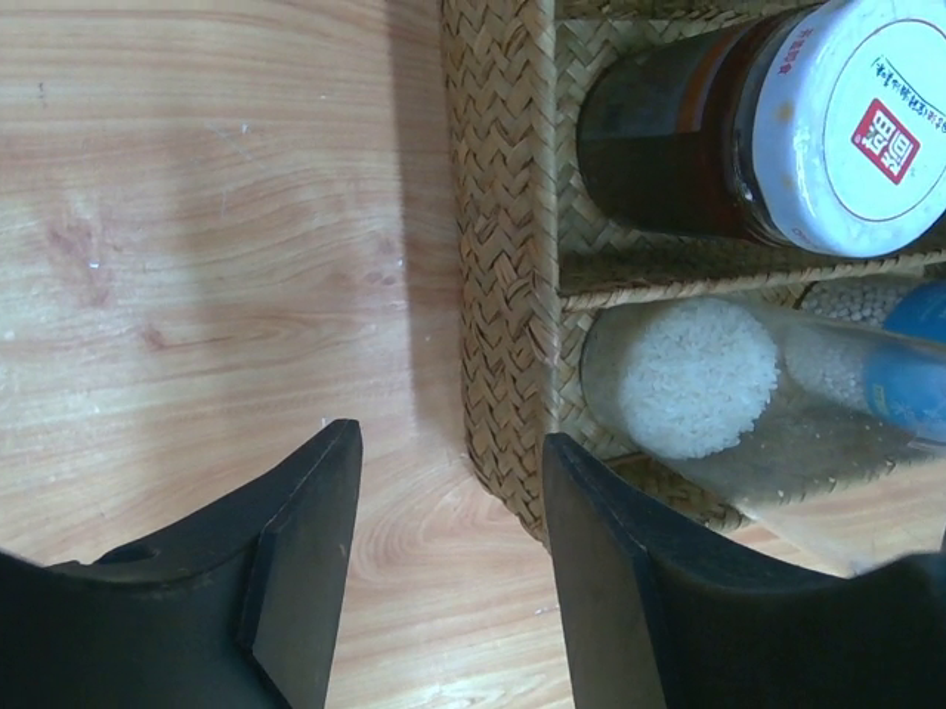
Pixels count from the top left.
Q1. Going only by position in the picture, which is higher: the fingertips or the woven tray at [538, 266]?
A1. The woven tray at [538, 266].

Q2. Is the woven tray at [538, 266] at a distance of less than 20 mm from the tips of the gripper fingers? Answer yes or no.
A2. No.

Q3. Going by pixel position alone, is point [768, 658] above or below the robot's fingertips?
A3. Below.

